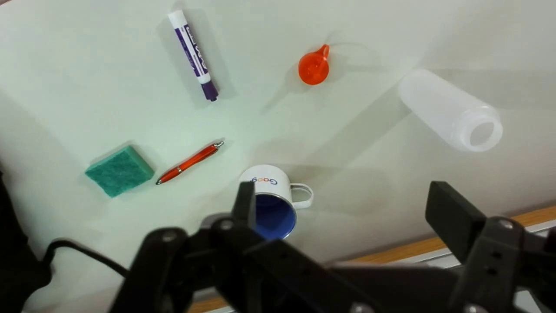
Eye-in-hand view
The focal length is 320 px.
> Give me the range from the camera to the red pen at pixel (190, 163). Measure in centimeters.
49.5
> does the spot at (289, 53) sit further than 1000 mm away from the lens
No.
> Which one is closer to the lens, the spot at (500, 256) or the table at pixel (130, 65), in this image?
spot at (500, 256)
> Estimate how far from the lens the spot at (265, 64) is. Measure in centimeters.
43.4
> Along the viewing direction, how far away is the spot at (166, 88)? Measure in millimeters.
446
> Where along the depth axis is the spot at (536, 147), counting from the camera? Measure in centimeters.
51.2
